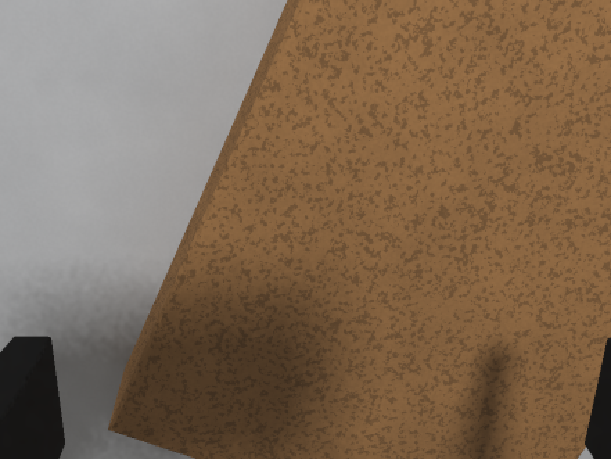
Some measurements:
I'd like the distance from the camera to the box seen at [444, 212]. 15.0cm
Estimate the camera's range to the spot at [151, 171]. 16.8cm
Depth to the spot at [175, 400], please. 16.2cm
